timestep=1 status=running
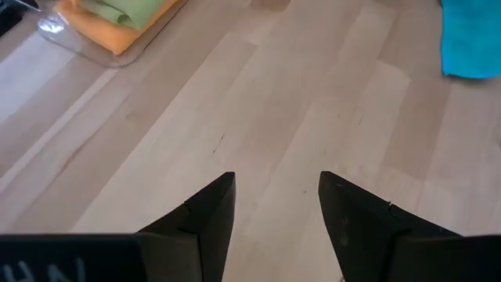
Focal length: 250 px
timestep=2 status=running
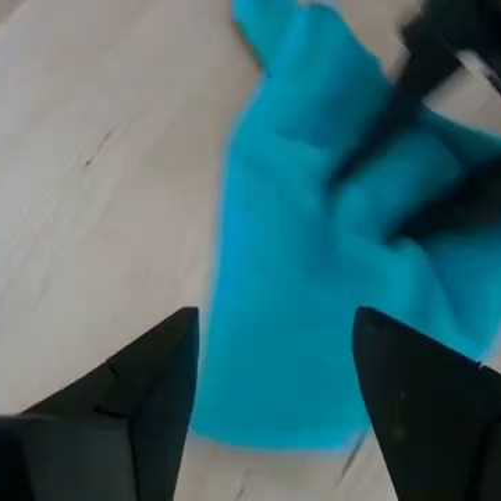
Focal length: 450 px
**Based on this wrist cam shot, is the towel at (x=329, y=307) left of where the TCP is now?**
nope

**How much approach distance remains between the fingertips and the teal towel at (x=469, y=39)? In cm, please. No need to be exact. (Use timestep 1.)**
25 centimeters ahead.

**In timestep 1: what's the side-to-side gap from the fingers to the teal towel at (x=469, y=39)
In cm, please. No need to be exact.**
Probably 27 centimeters right.

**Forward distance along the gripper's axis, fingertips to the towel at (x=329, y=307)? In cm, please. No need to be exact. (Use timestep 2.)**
9 centimeters from the fingertips.

